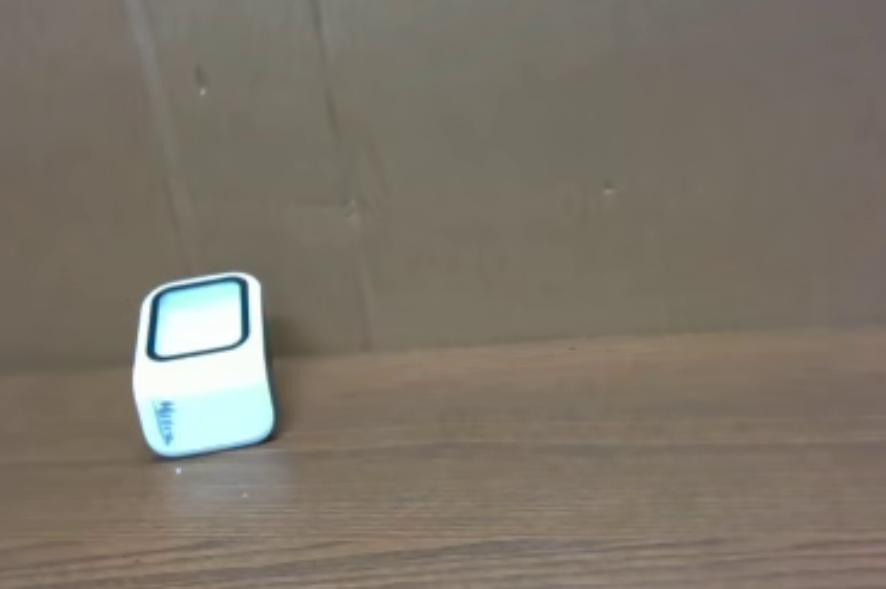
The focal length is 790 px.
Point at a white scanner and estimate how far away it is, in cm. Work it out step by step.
Location: (206, 363)
Opposite edges: (133, 375), (267, 356)
Size in the image = √((267 − 133)² + (375 − 356)²) = 135 px
Physical size ≈ 9.3 cm
Distance from the camera = focal length × physical size / size in the image = 790 × 9.3 / 135 = 54.4 cm
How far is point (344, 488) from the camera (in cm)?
48.9
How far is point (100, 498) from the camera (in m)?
0.524
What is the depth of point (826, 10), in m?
0.513
